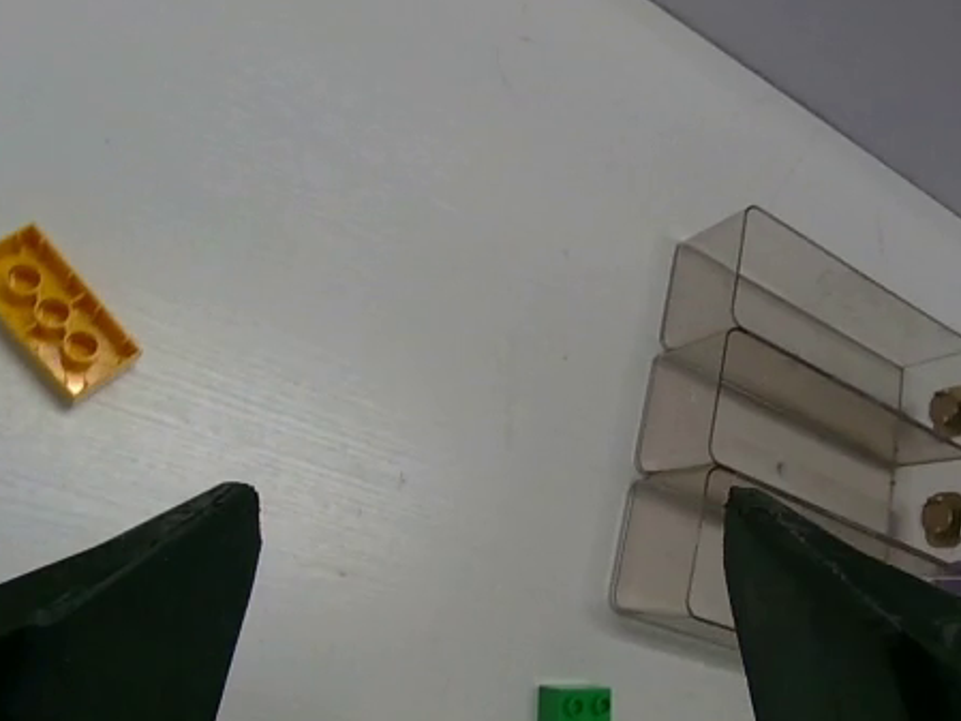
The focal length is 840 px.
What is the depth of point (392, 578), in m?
0.393
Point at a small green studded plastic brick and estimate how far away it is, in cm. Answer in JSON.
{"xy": [572, 713], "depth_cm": 40.5}
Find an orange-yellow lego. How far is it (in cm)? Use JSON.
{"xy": [31, 289], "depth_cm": 32.9}
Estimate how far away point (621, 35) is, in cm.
52.9
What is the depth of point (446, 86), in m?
0.454
